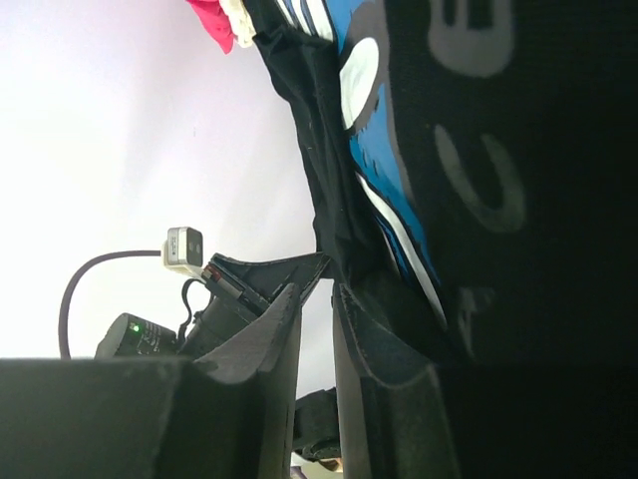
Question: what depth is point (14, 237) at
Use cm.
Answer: 72.4 cm

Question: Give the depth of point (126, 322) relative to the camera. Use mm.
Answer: 354 mm

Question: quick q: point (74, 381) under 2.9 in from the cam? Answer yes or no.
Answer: yes

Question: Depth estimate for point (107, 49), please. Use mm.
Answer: 648 mm

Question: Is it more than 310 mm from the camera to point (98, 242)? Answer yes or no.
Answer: yes

